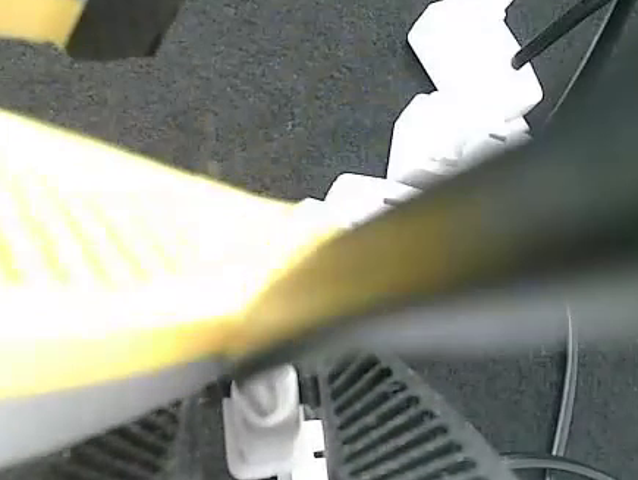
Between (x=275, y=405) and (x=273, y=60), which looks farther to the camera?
(x=273, y=60)

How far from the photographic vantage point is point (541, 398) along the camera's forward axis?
0.693 feet

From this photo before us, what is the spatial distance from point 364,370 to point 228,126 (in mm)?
127

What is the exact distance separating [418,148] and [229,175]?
6.1cm

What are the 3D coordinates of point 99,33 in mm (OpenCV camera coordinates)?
(-32, -31, 98)

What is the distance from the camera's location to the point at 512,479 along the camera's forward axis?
0.280 feet

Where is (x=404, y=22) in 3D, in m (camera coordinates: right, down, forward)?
(0.033, -0.084, 0.257)

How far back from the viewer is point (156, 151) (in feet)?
0.673

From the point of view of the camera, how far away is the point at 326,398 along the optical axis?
0.105 meters

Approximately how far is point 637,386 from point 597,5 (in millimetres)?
127

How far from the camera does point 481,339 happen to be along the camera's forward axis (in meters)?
0.213

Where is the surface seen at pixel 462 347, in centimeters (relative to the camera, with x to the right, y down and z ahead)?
(4.5, 3.4, 21.1)

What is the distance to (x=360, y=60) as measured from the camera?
244 millimetres

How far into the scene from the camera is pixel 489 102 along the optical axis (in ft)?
0.761

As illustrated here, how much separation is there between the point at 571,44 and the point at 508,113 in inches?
2.79

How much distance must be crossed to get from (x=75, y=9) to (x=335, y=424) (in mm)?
70

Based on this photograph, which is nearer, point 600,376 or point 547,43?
point 547,43

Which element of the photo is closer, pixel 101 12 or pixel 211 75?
pixel 101 12

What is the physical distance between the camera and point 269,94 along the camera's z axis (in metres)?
0.226

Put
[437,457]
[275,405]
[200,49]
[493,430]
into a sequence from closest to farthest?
[437,457], [275,405], [493,430], [200,49]

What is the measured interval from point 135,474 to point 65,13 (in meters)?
0.064

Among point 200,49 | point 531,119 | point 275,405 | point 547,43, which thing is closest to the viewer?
point 275,405

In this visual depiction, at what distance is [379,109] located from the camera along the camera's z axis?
23.7cm
